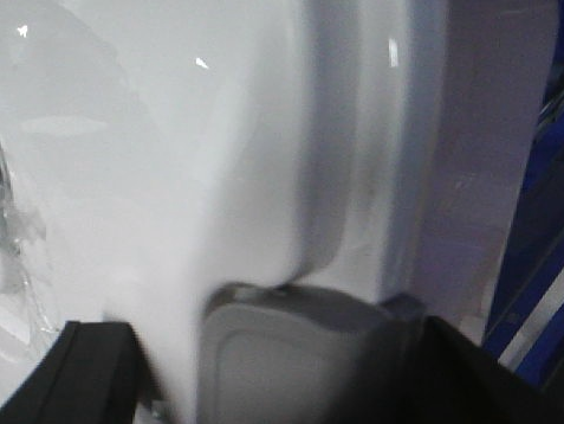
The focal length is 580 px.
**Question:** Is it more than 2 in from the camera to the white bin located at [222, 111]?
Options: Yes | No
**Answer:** Yes

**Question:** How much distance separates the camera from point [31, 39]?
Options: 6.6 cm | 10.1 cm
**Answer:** 10.1 cm

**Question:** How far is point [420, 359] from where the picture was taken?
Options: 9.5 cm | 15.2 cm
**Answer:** 9.5 cm

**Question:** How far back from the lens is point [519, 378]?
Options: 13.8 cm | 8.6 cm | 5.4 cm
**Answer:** 8.6 cm

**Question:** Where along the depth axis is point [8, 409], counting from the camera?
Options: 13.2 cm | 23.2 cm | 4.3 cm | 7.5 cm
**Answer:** 7.5 cm

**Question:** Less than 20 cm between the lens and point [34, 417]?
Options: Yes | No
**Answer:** Yes

